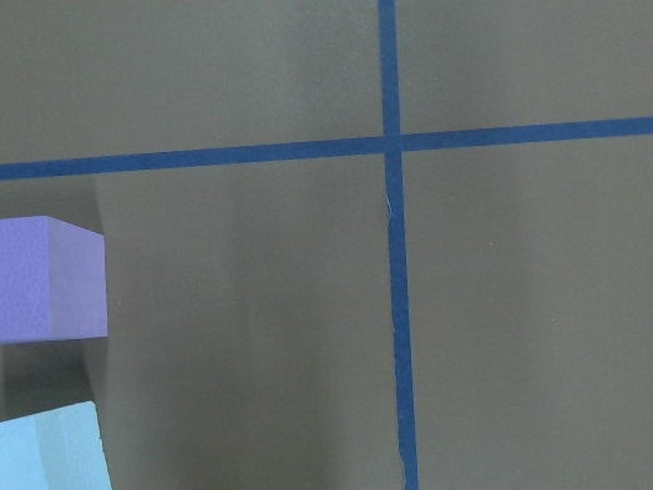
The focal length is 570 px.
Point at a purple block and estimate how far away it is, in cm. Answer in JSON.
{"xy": [24, 279], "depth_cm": 28.3}
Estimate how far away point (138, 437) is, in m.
0.338
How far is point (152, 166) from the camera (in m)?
0.345
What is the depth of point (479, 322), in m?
0.330
